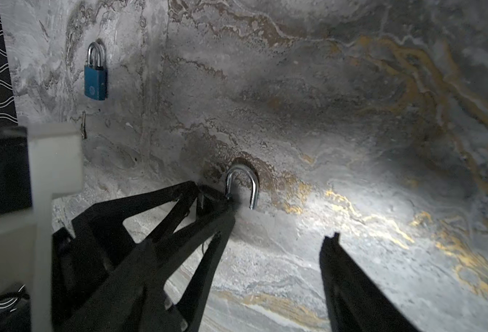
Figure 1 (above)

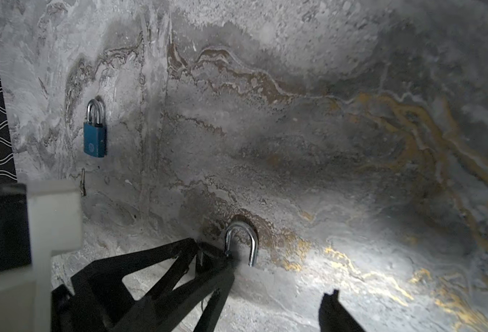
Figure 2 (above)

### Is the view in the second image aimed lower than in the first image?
No.

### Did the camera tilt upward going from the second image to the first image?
No.

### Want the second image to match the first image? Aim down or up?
Down.

